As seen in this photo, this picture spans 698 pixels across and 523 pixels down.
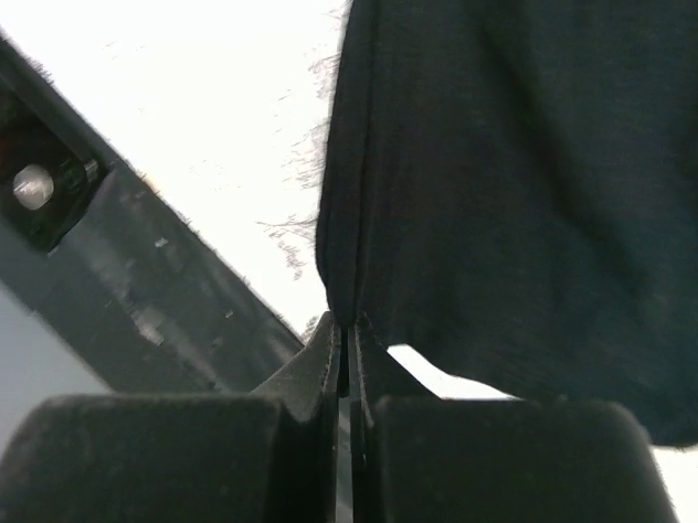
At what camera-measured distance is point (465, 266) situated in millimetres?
181

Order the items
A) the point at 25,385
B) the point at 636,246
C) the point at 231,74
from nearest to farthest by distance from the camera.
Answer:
the point at 636,246 < the point at 231,74 < the point at 25,385

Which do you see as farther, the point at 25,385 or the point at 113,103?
the point at 25,385

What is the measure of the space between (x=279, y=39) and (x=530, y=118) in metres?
0.104

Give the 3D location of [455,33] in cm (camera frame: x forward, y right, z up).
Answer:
(16.0, 3.9, 8.4)

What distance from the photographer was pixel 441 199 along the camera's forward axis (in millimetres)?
177

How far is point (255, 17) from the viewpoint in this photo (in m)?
0.177

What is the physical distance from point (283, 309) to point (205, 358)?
0.189 feet

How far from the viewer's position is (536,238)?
17.3cm

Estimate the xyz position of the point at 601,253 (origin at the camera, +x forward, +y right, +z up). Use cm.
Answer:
(16.8, 9.9, 0.3)

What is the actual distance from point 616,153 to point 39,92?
25.9cm

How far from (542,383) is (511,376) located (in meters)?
0.013

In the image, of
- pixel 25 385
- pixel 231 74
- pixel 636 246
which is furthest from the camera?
pixel 25 385

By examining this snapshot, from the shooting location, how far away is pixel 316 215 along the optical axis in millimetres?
194

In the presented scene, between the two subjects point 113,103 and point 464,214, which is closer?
point 464,214

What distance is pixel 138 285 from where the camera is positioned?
231 mm

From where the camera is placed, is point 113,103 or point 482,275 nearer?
point 482,275

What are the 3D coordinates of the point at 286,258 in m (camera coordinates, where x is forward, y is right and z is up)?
(0.204, -0.029, 0.001)

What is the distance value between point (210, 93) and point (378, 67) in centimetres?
7.6

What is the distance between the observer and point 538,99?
15.8 centimetres

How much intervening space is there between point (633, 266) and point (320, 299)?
0.427 feet

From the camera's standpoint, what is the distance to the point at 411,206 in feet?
0.588

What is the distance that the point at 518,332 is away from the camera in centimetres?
18.1
